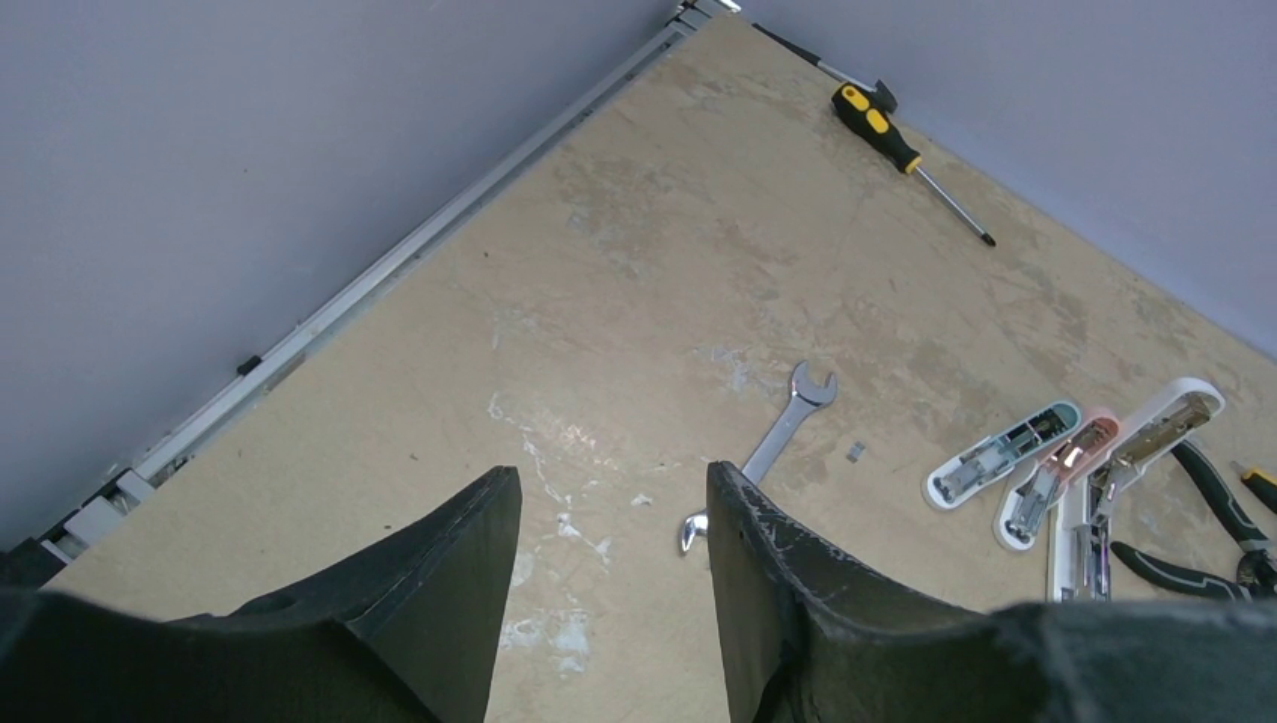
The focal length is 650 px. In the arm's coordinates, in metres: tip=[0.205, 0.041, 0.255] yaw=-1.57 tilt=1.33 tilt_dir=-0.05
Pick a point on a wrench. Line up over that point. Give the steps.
Wrench: at (809, 395)
Where the gripper would land: (540, 616)
Offset right in the picture ≈ 0.175 m
Offset up in the picture ≈ 0.152 m
Picture right, in the arm's axes = (cos(yaw), sin(yaw)) = (cos(-1.57), sin(-1.57)) = (0.001, -1.000)
Picture up, in the arm's axes = (-sin(yaw), cos(yaw)) = (1.000, 0.001)
Move = offset right · picture right + offset up · picture up = 0.175 · (0.001, -1.000) + 0.152 · (1.000, 0.001) = (0.152, -0.175) m
Goal = tip + move = (0.205, 0.041) + (0.152, -0.175) = (0.357, -0.134) m
Length of the move = √(0.152² + (-0.175)²) = 0.232 m
Lined up already (within 0.02 m)? 0.232 ≥ 0.02, so no
